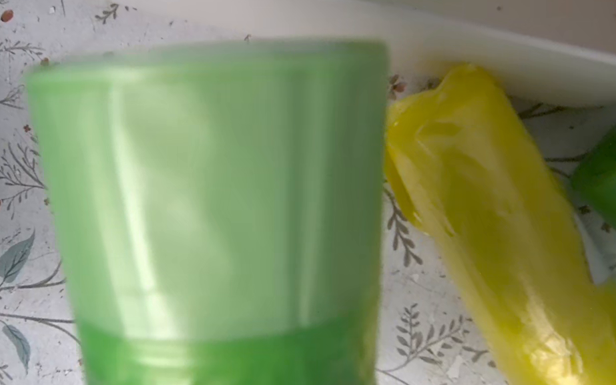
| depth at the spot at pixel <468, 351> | 21.3cm |
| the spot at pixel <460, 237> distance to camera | 17.1cm |
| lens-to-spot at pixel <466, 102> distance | 16.8cm |
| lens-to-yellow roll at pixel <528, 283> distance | 16.8cm |
